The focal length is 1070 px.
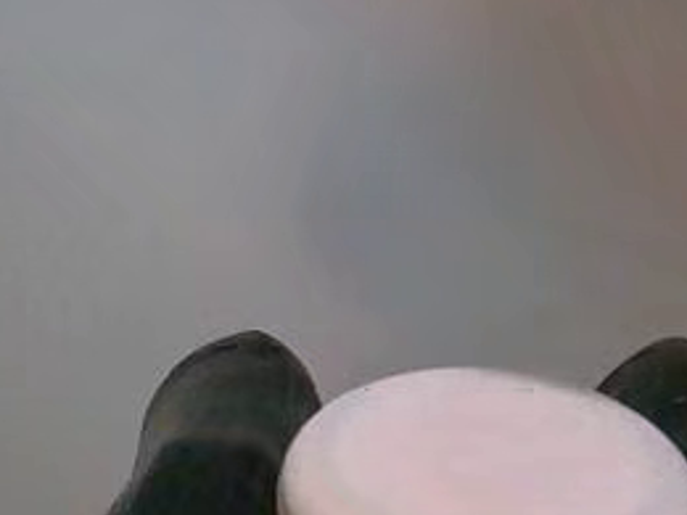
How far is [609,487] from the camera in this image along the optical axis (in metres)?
0.07

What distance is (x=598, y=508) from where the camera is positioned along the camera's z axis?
63mm

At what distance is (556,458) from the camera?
68mm

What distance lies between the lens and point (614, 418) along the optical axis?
73mm

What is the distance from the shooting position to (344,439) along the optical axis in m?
0.07

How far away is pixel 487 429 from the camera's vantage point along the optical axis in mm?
71
